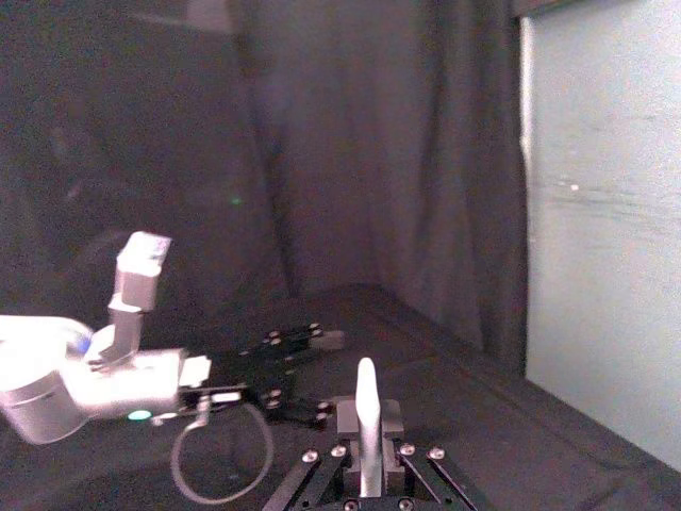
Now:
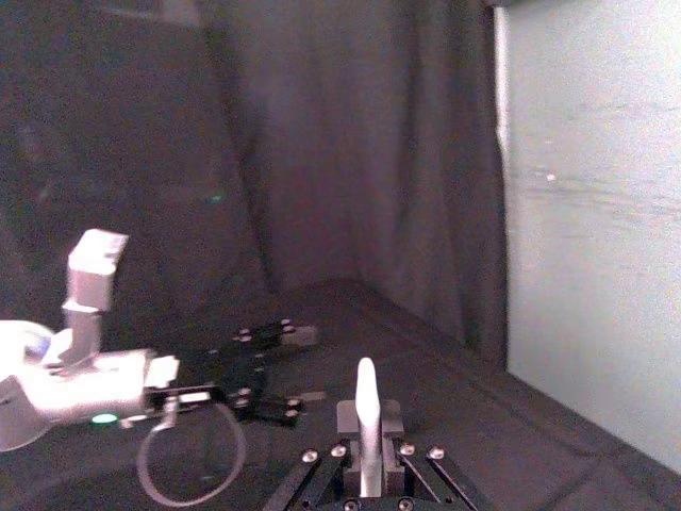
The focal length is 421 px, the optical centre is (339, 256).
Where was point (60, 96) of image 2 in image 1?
[95, 101]
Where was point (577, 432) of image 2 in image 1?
[601, 444]
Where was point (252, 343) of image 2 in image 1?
[281, 346]
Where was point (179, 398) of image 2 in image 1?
[211, 398]
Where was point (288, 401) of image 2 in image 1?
[319, 404]
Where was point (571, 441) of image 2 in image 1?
[596, 452]
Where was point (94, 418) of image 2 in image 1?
[129, 415]
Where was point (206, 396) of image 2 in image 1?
[238, 396]
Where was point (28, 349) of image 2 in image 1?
[69, 345]
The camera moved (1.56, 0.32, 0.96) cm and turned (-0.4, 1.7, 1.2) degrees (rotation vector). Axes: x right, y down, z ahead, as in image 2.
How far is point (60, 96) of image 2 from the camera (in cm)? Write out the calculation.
Match in image 1: (95, 101)
Lens distortion: small
Corrected for the turn = (95, 101) rotated by (0.4, -1.7, -1.2) degrees = (74, 100)
Parallax in x = 74 - 60 = 14 px
Pixels from centre = 74 - 339 = -265 px
Depth = (focal length * move right - pixels from centre * move ahead) / parallax = (421 * 1.56 - (-265) * 0.96) / 14 = (656.76 - (-254.4)) / 14 = 911.16 / 14 = 65.1 cm
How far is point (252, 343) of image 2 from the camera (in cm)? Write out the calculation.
Match in image 1: (281, 346)
Lens distortion: small
Corrected for the turn = (281, 346) rotated by (0.4, -1.7, -1.2) degrees = (270, 345)
Parallax in x = 270 - 252 = 18 px
Pixels from centre = 270 - 339 = -69 px
Depth = (focal length * move right - pixels from centre * move ahead) / parallax = (421 * 1.56 - (-69) * 0.96) / 18 = (656.76 - (-66.24)) / 18 = 723 / 18 = 40.2 cm
